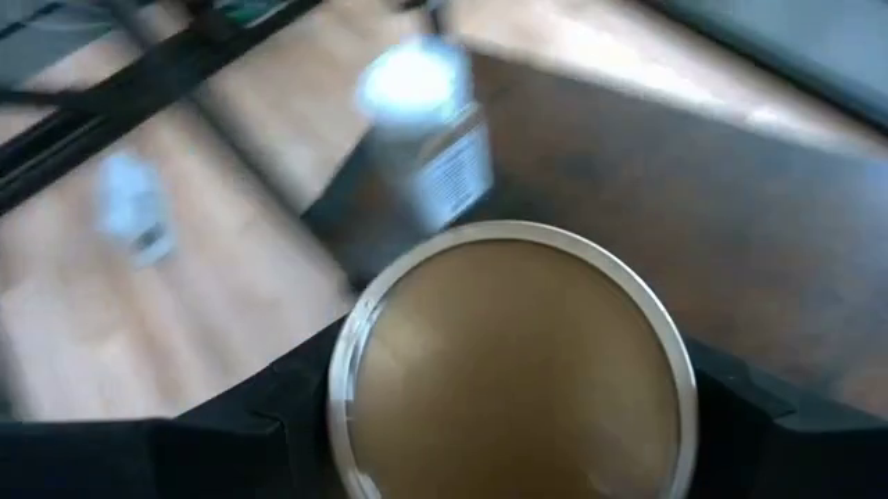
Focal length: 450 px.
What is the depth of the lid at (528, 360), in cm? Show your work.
True size ≈ 5.8 cm
Endpoints: (332, 360), (687, 360)
Size in the image = 687 - 332 = 355 px
Depth = focal length * true size / size in the image = 450 * 5.8 / 355 = 7.4 cm
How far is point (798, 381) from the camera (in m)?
0.231
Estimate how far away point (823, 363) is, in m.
0.233
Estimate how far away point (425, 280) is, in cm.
8.0
